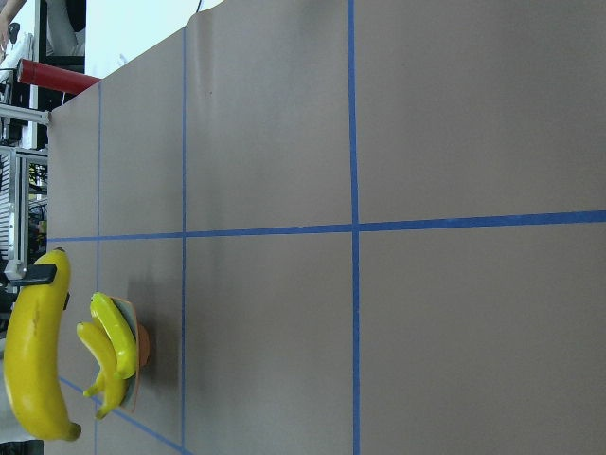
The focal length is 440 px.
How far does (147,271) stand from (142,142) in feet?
0.847

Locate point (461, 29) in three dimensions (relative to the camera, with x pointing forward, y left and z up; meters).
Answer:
(0.445, -0.162, 0.200)

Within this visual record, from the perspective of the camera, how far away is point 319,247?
564 millimetres

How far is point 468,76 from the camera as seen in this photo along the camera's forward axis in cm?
43.6

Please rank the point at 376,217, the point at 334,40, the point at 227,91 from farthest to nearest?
the point at 227,91 > the point at 334,40 > the point at 376,217

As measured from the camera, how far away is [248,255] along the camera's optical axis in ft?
2.169

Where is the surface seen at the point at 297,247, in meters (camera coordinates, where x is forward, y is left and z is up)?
(0.590, 0.007, -0.030)

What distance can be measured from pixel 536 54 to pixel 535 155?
0.091m

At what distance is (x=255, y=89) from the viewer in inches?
25.66

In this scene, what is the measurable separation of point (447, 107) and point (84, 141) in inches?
36.58

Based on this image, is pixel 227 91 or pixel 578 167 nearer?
pixel 578 167

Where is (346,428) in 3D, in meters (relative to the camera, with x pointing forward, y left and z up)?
(0.529, -0.052, -0.246)

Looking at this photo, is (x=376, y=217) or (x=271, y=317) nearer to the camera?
(x=376, y=217)

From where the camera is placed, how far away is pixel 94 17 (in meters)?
1.308

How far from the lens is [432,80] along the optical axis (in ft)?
1.515

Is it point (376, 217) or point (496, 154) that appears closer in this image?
point (496, 154)

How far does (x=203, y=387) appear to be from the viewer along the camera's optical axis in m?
0.726

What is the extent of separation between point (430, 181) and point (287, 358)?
1.004 ft

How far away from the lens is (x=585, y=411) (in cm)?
37.0

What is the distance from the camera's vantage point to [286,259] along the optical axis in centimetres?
60.3

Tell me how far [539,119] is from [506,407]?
0.269 m

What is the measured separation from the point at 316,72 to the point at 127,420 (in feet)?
2.581

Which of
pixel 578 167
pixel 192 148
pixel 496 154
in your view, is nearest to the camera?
pixel 578 167
